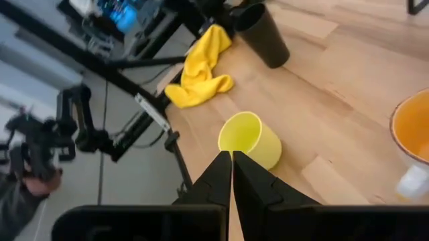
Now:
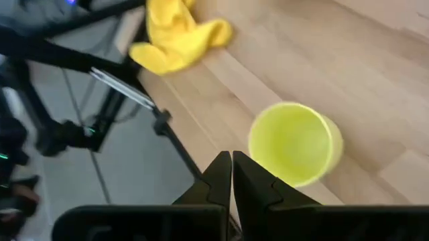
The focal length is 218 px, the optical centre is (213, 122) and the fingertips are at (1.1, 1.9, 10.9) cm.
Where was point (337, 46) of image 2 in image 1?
[290, 96]
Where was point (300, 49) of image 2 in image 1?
[270, 97]
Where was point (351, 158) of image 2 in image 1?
[285, 161]
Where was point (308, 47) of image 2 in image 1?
[275, 96]
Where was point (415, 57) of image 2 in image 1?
[329, 104]
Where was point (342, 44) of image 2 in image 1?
[293, 95]
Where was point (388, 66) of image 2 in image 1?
[315, 108]
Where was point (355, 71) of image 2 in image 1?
[297, 110]
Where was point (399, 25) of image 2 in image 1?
[322, 87]
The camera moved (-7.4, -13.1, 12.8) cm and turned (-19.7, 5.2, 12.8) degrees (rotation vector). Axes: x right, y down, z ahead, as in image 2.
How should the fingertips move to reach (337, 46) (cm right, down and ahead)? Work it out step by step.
In image 1: (290, 96)
Lens distortion: small
With the camera's turn undone = (290, 96) rotated by (19.7, -5.2, -12.8) degrees = (259, -1)
Shift in x = 259 - 337 = -78 px
Pixels from centre = 259 - 213 = 46 px
Depth = (focal length × move right - pixels from centre × move ahead) / shift = (218 × (-7.4) - 46 × 12.8) / (-78) = (-1613.2 - 588.8) / (-78) = -2202 / (-78) = 28.2 cm
Right of the camera ≈ 16.2 cm
Down from the camera ≈ -9.9 cm
From the fingertips = (right, down, depth) - fingertips = (16.2, -9.9, 28.2) - (1.1, 1.9, 10.9) = (15.1, -11.8, 17.3) cm
Between the fingers? no
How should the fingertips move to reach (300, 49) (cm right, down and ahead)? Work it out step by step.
In image 1: (270, 97)
Lens distortion: small
With the camera's turn undone = (270, 97) rotated by (19.7, -5.2, -12.8) degrees = (238, 5)
Shift in x = 238 - 300 = -62 px
Pixels from centre = 238 - 213 = 25 px
Depth = (focal length × move right - pixels from centre × move ahead) / shift = (218 × (-7.4) - 25 × 12.8) / (-62) = (-1613.2 - 320) / (-62) = -1933.2 / (-62) = 31.2 cm
Right of the camera ≈ 12.6 cm
Down from the camera ≈ -10.4 cm
From the fingertips = (right, down, depth) - fingertips = (12.6, -10.4, 31.2) - (1.1, 1.9, 10.9) = (11.5, -12.3, 20.3) cm
Between the fingers? no
